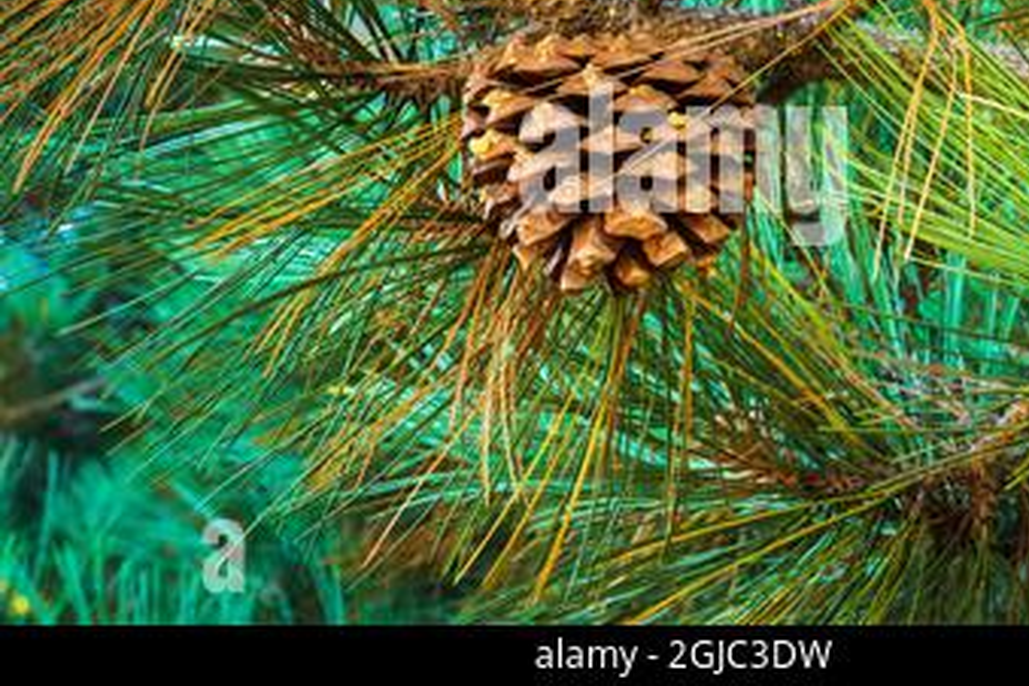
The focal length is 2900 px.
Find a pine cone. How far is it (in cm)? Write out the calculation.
Pixel: (611, 153)
Opposite edges: (462, 135), (751, 168)
Apparent size = sqrt((751 - 462)**2 + (168 - 135)**2) = 291 px
Real size ~ 10.0 cm
Distance from the camera = focal length * real size / apparent size = 2900 * 10.0 / 291 = 99.7 cm
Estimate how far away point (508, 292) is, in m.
1.12
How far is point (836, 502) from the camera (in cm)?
122.0
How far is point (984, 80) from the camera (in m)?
1.02
